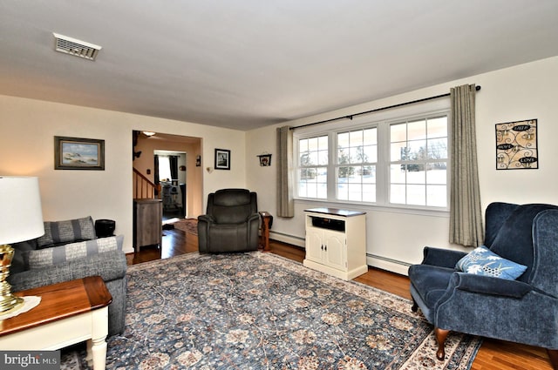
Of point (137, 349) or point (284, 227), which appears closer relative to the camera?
point (137, 349)

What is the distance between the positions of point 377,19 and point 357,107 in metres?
2.13

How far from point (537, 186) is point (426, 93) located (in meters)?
1.50

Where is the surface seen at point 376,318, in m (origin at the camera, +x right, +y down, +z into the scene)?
(0.87, 1.19, 2.24)

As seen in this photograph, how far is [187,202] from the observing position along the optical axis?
8.09m

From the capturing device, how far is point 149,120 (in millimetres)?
4594

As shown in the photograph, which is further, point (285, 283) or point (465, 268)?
point (285, 283)

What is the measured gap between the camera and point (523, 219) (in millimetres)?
1938

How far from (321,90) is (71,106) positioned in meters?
3.77

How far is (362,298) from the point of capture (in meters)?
2.63

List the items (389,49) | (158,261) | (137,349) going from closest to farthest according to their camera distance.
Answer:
(137,349) < (389,49) < (158,261)

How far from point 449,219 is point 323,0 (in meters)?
2.69

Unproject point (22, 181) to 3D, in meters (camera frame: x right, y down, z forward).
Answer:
(-1.26, -0.02, 1.23)

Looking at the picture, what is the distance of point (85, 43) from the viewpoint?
206 cm

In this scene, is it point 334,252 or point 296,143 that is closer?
point 334,252

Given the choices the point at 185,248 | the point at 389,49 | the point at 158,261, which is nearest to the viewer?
the point at 389,49

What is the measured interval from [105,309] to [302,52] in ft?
7.71

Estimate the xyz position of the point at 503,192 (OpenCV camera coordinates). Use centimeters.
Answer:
(232, 8, 260)

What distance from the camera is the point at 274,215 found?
5.34 meters

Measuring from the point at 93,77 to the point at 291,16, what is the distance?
7.76 feet

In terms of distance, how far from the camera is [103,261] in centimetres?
181

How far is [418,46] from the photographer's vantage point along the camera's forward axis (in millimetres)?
2146

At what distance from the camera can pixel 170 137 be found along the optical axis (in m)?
6.67
